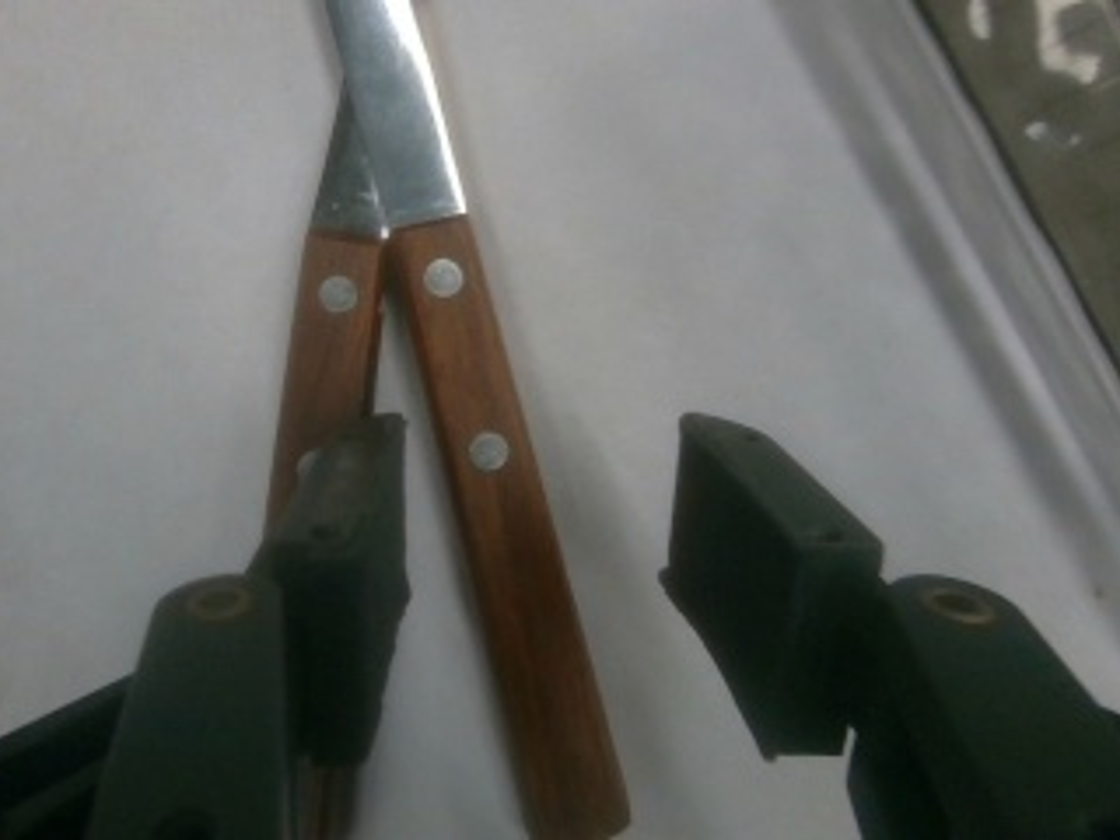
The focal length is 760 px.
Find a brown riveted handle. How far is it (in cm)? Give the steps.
Pixel: (572, 792)
Edge pixels: (463, 542), (552, 521)
Size in the image = √((552 − 463)² + (542 − 521)²) = 91 px
Physical size ≈ 1.4 cm
Depth = focal length × physical size / size in the image = 760 × 1.4 / 91 = 11.7 cm
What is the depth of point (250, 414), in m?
0.126
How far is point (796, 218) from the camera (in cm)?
13.6
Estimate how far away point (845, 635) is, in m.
0.071
